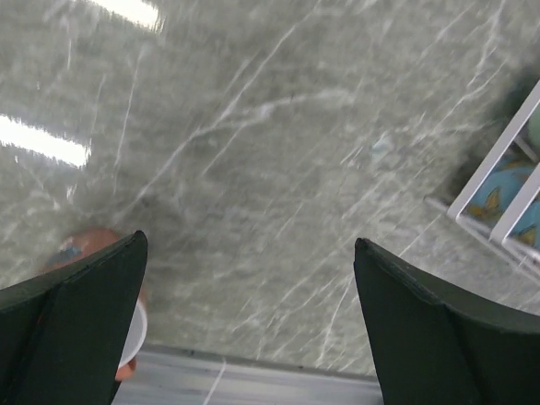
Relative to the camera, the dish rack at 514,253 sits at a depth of 34.2 cm.
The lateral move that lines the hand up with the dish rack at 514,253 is 24.4 cm to the right.
